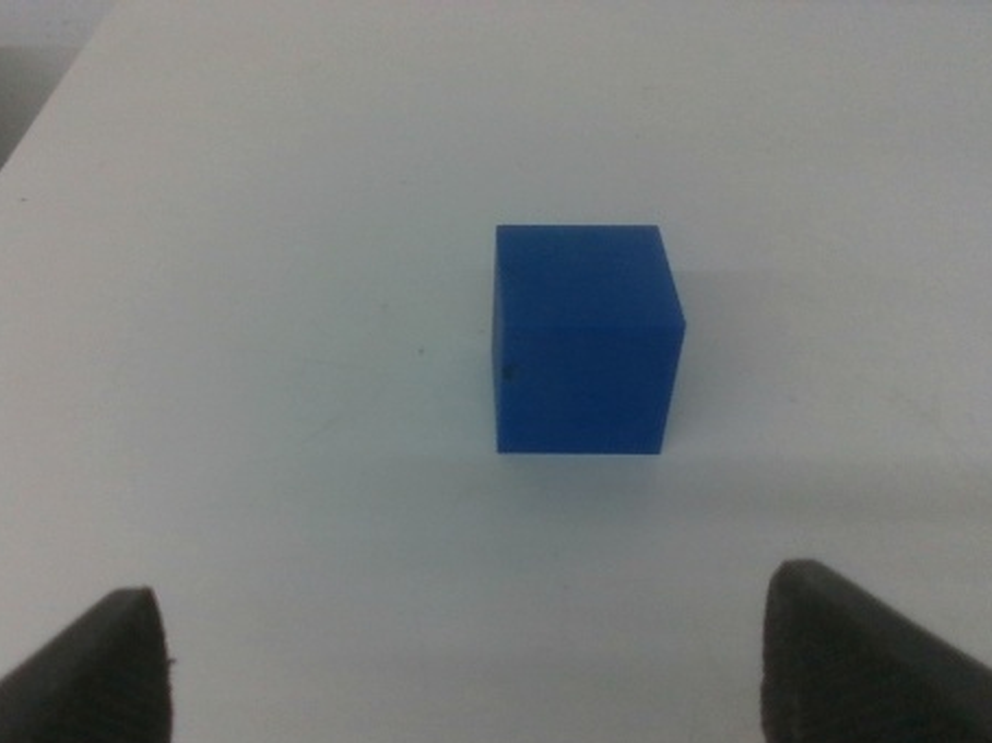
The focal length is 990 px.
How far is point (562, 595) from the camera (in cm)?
25.3
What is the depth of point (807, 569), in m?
0.112
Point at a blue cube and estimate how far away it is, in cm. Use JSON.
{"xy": [588, 315], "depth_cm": 25.8}
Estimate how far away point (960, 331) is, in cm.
32.7
